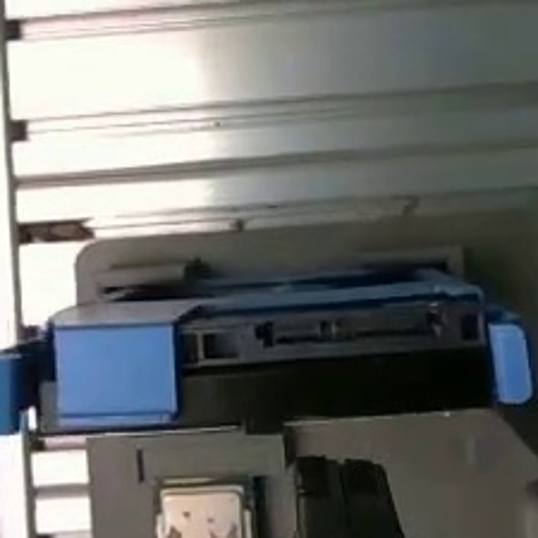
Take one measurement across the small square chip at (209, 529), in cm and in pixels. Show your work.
Actual span ≈ 3.4 cm
Edges: (156, 529), (252, 529)
Apparent span = 252 - 156 = 96 px
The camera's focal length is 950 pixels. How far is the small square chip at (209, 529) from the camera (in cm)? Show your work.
Distance from the camera = focal length * actual span / apparent span = 950 * 3.4 / 96 = 33.6 cm
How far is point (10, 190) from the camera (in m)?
0.366
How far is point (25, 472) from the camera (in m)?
0.361
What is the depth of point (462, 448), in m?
0.349
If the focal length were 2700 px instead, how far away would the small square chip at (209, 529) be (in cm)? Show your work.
Distance from the camera = focal length * actual span / apparent span = 2700 * 3.4 / 96 = 95.6 cm
